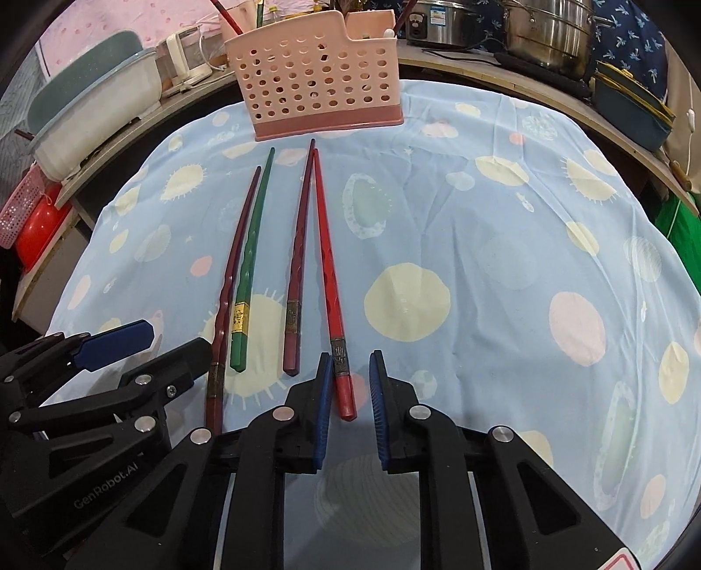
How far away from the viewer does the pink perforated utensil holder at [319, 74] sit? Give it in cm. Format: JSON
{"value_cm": 21.3}
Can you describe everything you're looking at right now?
I'm looking at a table covered with a light blue cloth printed with pale yellow, pink and green shapes, with chopsticks laid out on it beyond my black gripper. A pink basket with holes stands at the far side of the cloth. Behind and around it are steel cookware, stacked basins and other kitchen items.
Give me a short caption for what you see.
Chopsticks laid out before a pink basket
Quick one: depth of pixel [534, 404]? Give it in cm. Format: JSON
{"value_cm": 10.2}
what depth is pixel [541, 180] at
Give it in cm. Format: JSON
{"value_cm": 18.4}
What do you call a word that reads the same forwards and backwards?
It's called a palindrome, and "level" is one example.
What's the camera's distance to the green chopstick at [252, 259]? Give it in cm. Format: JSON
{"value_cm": 17.1}
